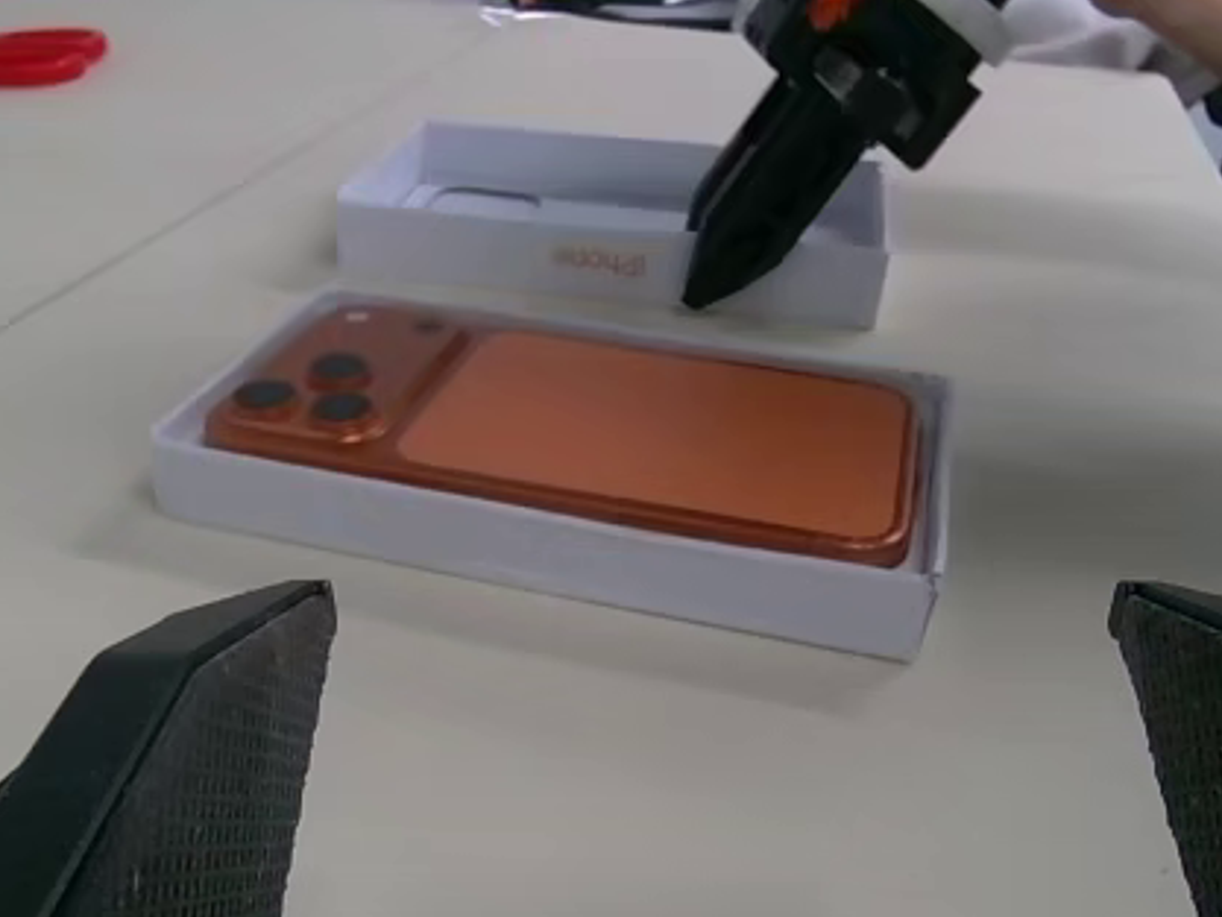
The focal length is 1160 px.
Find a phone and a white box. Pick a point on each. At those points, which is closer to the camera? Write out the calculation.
Phone: pixel (555, 437), depth: about 25.5 cm
White box: pixel (581, 188), depth: about 44.0 cm
Compare the depths: 25.5 < 44.0
Closer: phone
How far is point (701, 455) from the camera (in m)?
0.250
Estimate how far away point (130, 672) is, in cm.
7.4
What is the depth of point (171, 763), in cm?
6.9
